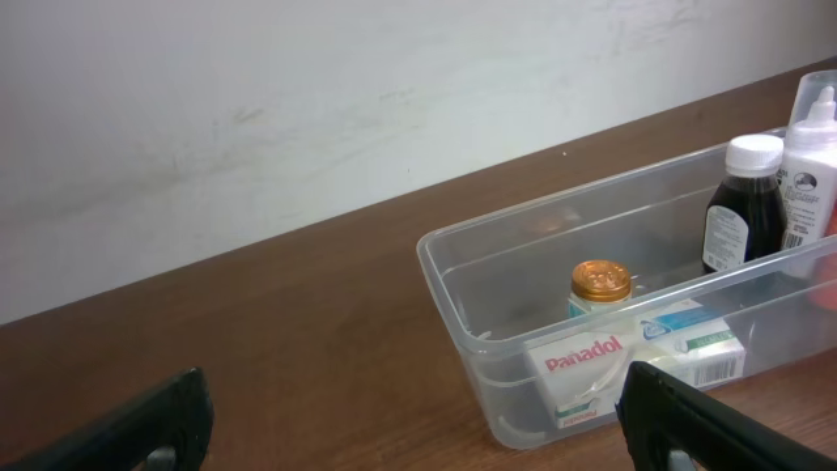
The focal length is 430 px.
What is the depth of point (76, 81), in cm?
47.7
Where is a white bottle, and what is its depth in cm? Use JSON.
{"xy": [808, 161], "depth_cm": 27.6}
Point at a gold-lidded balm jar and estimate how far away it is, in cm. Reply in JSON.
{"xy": [599, 275], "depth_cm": 29.6}
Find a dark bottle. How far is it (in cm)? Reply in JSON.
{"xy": [746, 209], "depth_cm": 29.3}
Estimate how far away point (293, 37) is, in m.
0.518
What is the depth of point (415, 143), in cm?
61.3
